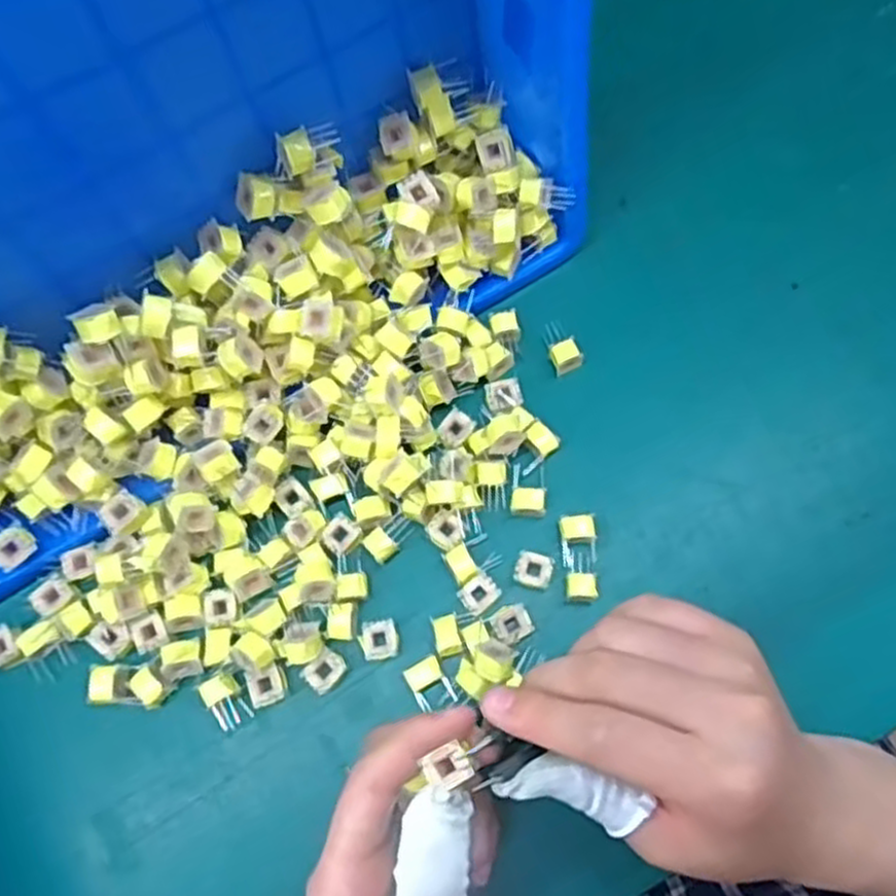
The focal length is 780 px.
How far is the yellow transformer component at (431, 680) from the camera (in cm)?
34.0
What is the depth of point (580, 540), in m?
0.351
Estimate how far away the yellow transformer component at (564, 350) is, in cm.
38.5
